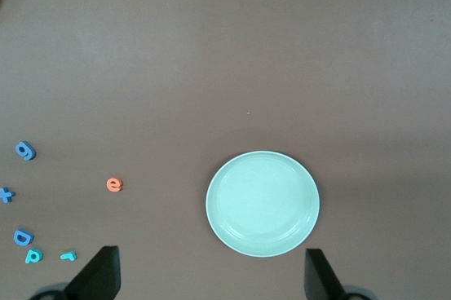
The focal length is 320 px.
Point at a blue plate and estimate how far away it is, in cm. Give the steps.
Location: (262, 206)
Endpoints: (206, 203), (319, 203)
Apparent size = 319 - 206 = 113 px
Real size ~ 19.7 cm
Depth = focal length * real size / apparent size = 320 * 19.7 / 113 = 55.8 cm
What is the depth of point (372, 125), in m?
0.54
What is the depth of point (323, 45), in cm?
51.5
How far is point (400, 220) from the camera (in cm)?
57.0
